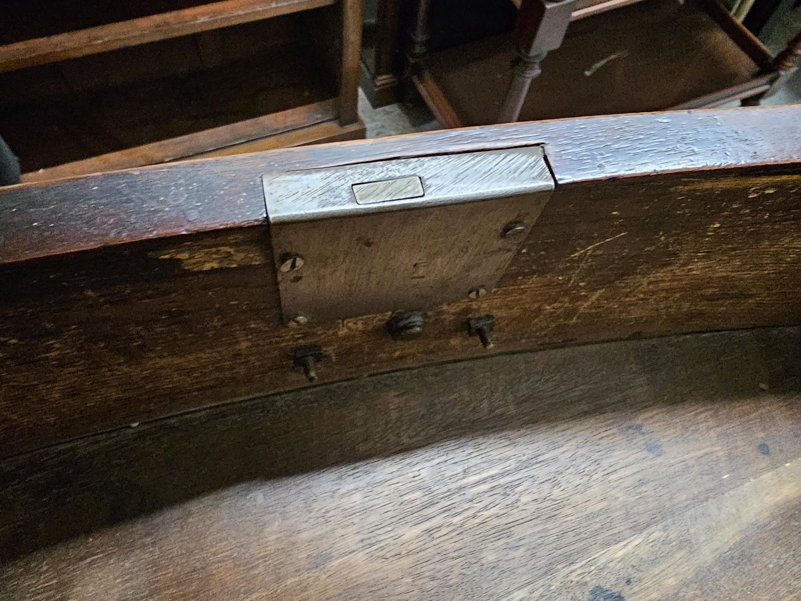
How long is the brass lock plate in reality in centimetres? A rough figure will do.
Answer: Roughly 7 cm
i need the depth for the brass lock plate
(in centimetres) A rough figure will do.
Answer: Roughly 22 cm
